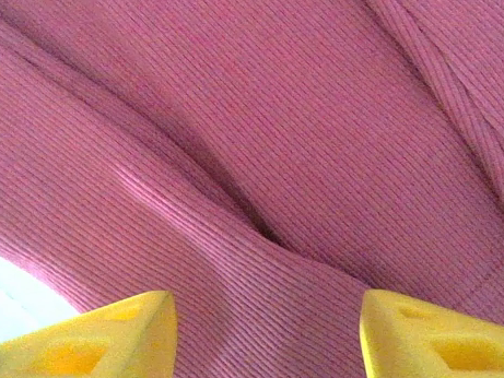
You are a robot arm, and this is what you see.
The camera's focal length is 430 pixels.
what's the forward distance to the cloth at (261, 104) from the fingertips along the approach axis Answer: Around 4.6 cm
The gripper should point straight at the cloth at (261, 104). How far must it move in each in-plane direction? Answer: Left by 0.1 cm, then up by 3.1 cm
